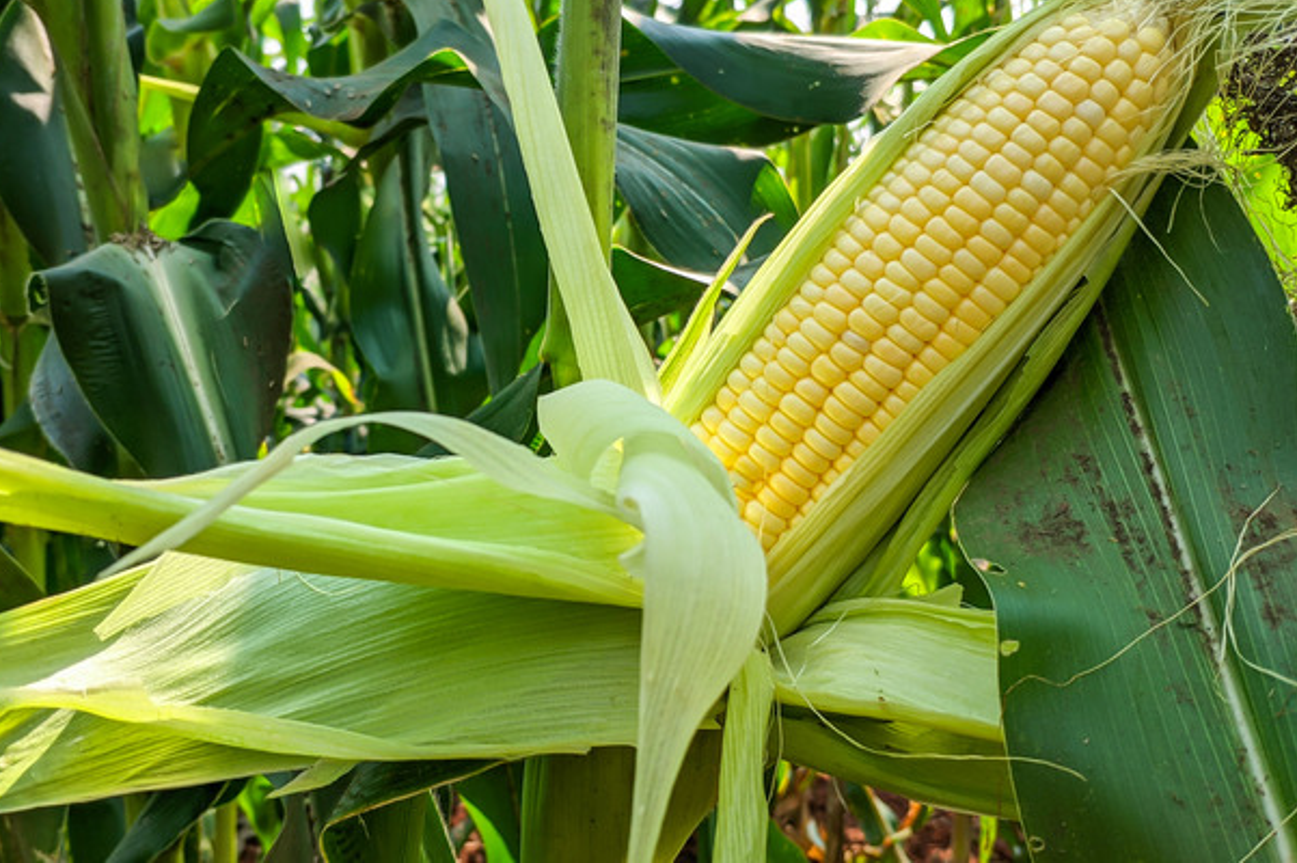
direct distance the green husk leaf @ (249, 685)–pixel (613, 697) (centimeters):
8
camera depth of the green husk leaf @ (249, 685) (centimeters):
35
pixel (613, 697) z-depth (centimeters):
35
